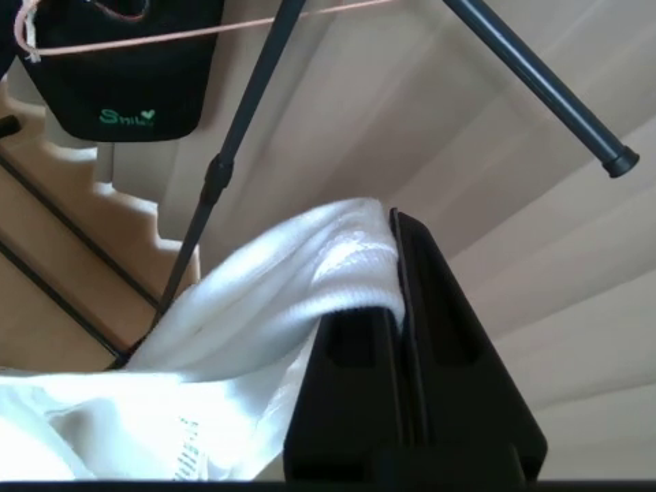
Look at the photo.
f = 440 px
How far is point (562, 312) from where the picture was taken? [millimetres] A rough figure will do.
748 mm.

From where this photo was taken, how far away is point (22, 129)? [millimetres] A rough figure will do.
1401 mm.

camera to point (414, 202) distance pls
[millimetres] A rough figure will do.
792 mm.

